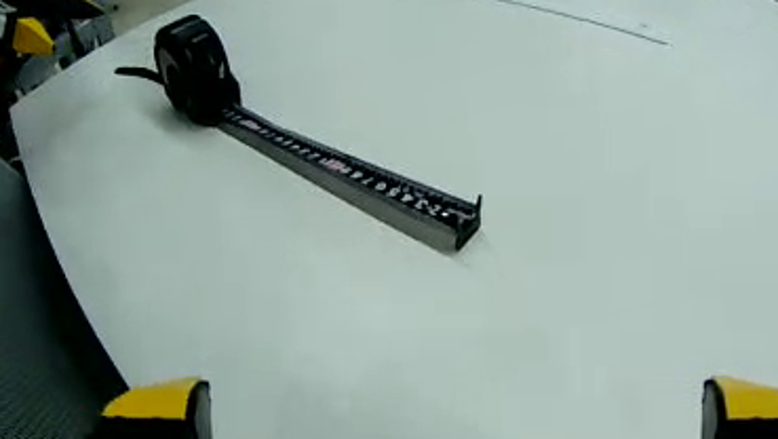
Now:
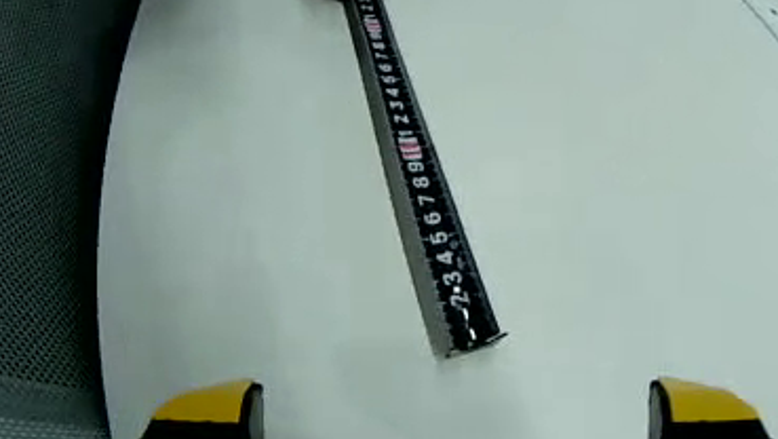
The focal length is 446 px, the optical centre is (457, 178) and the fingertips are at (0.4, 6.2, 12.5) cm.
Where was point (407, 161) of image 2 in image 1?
[338, 171]
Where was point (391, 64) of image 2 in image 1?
[280, 135]
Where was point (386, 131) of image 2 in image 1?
[310, 166]
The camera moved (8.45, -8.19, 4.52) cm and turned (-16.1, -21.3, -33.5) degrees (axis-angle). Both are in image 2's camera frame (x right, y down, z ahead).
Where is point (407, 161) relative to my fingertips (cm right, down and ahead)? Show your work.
In image 1: (338, 171)
Lens distortion: small
Corrected for the turn = (338, 171) rotated by (16.1, 21.3, 33.5) degrees = (558, 30)
Parallax in x = 558 - 407 = 151 px
Pixels from centre = 558 - 457 = 101 px
Depth = (focal length · move right - pixels from centre · move ahead) / parallax = (446 · 8.45 - 101 · 4.52) / 151 = (3768.7 - 456.52) / 151 = 3312.18 / 151 = 21.9 cm
Right of the camera = (x - centre x) · depth / focal length = (407 - 457) · 21.9 / 446 = -2.5 cm
Down from the camera = (y - centre y) · depth / focal length = (161 - 178) · 21.9 / 446 = -0.8 cm
Offset = (right, down, depth) - fingertips = (-2.5, -0.8, 21.9) - (0.4, 6.2, 12.5) = (-2.9, -7.0, 9.4) cm
Between the fingers? no
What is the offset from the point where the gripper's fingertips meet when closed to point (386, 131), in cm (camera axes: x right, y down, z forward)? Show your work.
In image 1: (310, 166)
Lens distortion: small
Corrected for the turn = (310, 166) rotated by (16.1, 21.3, 33.5) degrees = (537, 11)
Parallax in x = 537 - 386 = 151 px
Pixels from centre = 537 - 457 = 80 px
Depth = (focal length · move right - pixels from centre · move ahead) / parallax = (446 · 8.45 - 80 · 4.52) / 151 = (3768.7 - 361.6) / 151 = 3407.1 / 151 = 22.6 cm
Right of the camera = (x - centre x) · depth / focal length = (386 - 457) · 22.6 / 446 = -3.6 cm
Down from the camera = (y - centre y) · depth / focal length = (131 - 178) · 22.6 / 446 = -2.4 cm
Offset = (right, down, depth) - fingertips = (-3.6, -2.4, 22.6) - (0.4, 6.2, 12.5) = (-4.0, -8.6, 10.1) cm
Between the fingers? no
